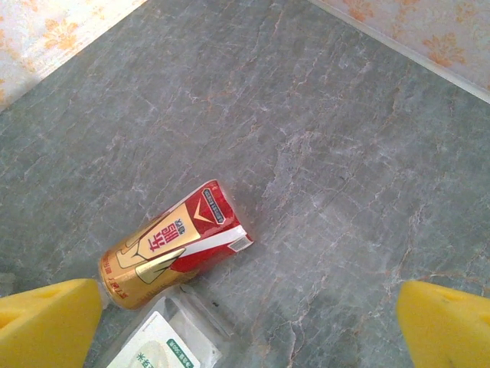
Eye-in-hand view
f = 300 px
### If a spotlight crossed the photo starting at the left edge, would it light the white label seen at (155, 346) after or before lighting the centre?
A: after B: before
B

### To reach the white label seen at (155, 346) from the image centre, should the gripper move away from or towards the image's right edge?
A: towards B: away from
B

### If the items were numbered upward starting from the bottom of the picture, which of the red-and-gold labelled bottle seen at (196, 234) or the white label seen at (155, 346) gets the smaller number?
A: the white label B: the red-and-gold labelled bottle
A

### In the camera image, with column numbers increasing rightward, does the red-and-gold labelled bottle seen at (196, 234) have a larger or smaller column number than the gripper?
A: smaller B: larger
A

